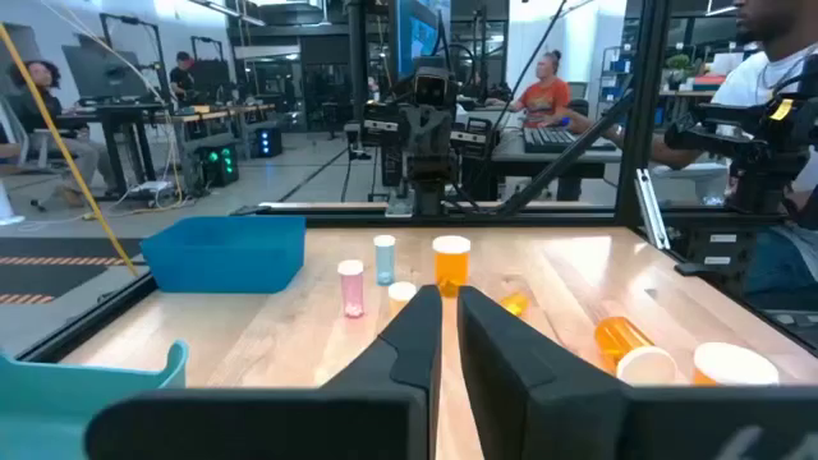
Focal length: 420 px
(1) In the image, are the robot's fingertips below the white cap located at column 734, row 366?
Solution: no
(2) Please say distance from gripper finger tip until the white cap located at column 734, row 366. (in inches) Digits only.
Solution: 10.6
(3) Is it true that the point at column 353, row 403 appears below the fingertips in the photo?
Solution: yes
